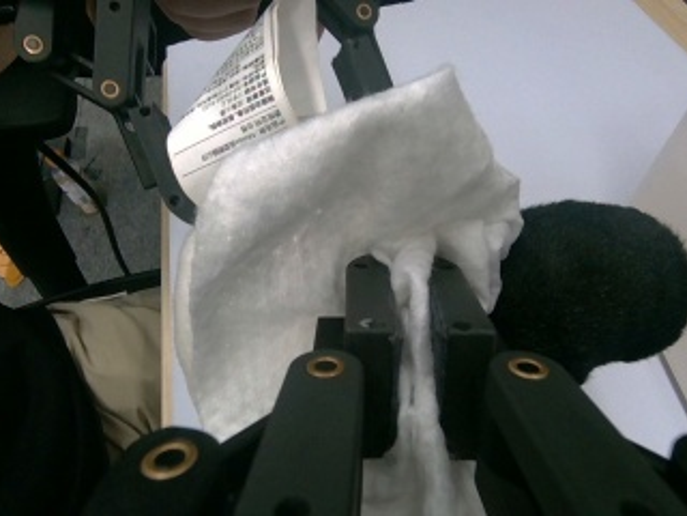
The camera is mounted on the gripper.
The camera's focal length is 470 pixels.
Query: What's the depth of the surface at (226, 426) in this frame (mm)? Tell me briefly.
Result: Close to 105 millimeters.
Query: Depth check: which is nearer the camera, the surface at (404, 209) or the surface at (125, 287)? Answer in a sentence.
Result: The surface at (404, 209) is closer to the camera.
Query: What's the length of the vector from the surface at (123, 370) to the surface at (226, 426) (mm)? Answer in a sentence.
Result: They're about 348 millimeters apart.
Query: How far is the surface at (288, 452) away from the surface at (404, 209) (mm)? Answer in a sentence.
Result: They're about 57 millimeters apart.
Query: closer one? the surface at (174, 448) / the surface at (123, 370)
Answer in a sentence.
Result: The nearer one is the surface at (174, 448).
